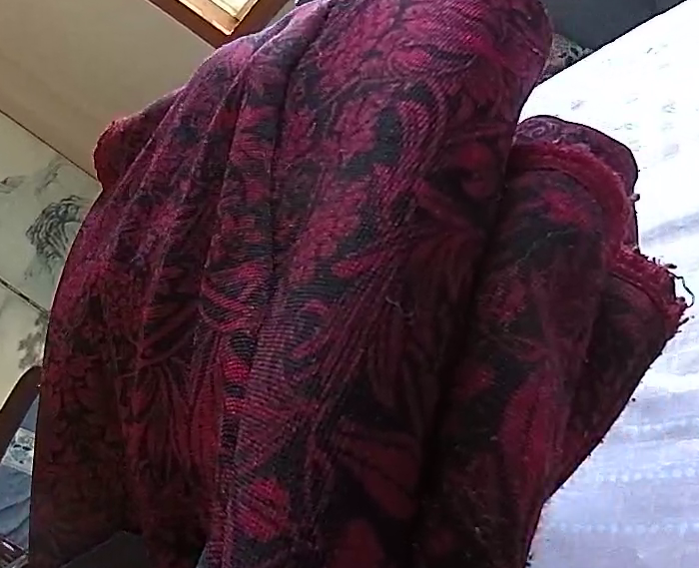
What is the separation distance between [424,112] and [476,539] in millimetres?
62

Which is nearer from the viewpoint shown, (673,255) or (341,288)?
(341,288)

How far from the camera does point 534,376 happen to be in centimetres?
8.3

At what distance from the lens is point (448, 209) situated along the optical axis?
8.9 cm

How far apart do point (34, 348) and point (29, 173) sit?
1.995 feet

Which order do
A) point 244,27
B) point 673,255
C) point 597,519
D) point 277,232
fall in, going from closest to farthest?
point 277,232
point 597,519
point 673,255
point 244,27

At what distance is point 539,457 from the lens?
0.267ft

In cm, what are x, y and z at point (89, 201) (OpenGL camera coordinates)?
(-89.2, 31.3, -199.9)

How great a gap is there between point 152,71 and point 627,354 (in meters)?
1.94

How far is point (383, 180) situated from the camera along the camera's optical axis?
0.288ft

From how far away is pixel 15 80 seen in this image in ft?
6.21

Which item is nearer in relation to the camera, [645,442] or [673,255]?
[645,442]

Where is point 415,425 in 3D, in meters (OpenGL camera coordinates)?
(0.009, -0.019, -0.082)

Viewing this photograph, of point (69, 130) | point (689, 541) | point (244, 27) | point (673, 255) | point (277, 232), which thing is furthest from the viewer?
point (69, 130)

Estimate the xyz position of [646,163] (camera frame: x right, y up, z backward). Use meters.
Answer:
(0.170, 0.075, -0.322)

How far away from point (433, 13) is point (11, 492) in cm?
172.1

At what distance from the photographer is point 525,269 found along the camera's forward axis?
8.8 centimetres

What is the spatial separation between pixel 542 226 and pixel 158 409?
0.08m

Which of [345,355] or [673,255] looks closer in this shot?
[345,355]

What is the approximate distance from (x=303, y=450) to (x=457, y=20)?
0.241ft

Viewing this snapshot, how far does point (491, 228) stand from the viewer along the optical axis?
0.09m

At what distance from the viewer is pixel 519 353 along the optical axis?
84 mm

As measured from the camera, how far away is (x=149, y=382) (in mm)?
123
